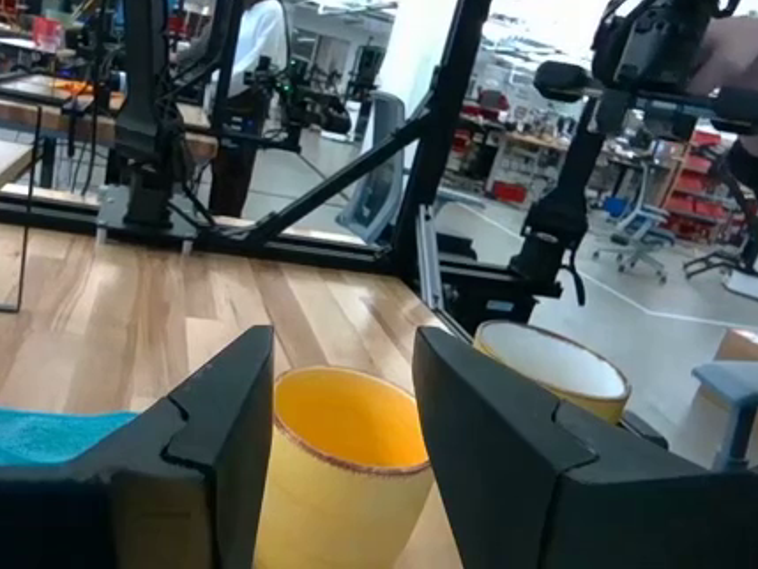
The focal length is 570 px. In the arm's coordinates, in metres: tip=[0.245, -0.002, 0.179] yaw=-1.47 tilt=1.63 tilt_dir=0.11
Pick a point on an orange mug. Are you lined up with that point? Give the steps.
Orange mug: at (341, 465)
Spot straight below the gripper: below the picture
Offset right in the picture ≈ 0.028 m
Offset up in the picture ≈ 0.107 m
Picture right, in the arm's axes = (cos(yaw), sin(yaw)) = (cos(-1.47), sin(-1.47)) = (0.101, -0.995)
Picture up, in the arm's axes = (-sin(yaw), cos(yaw)) = (0.995, 0.101)
Move = offset right * picture right + offset up * picture up = 0.028 * (0.101, -0.995) + 0.107 * (0.995, 0.101) = (0.109, -0.017) m
Goal = tip + move = (0.245, -0.002) + (0.109, -0.017) = (0.354, -0.019) m
Distance to move = sqrt(0.109^2 + (-0.017)^2) = 0.110 m
Lined up (within 0.02 m)? 0.110 >= 0.02, so no
